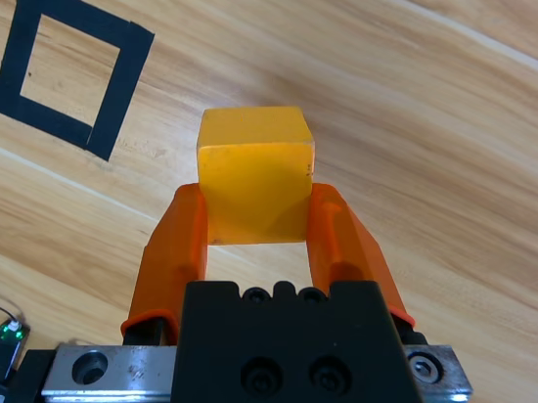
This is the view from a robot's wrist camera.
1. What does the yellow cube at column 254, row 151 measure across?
1.6 inches or so.
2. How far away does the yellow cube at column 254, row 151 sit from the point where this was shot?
The camera is 5.1 inches from the yellow cube at column 254, row 151.
